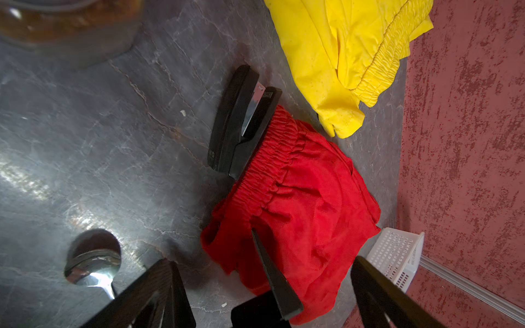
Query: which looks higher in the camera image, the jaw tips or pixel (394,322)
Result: the jaw tips
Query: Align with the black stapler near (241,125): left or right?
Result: left
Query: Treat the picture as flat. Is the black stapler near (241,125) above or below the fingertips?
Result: above
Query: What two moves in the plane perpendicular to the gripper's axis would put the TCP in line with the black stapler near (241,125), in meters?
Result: 0.016 meters left; 0.038 meters up
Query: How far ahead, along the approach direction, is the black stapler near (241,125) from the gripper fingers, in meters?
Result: approx. 0.115 meters
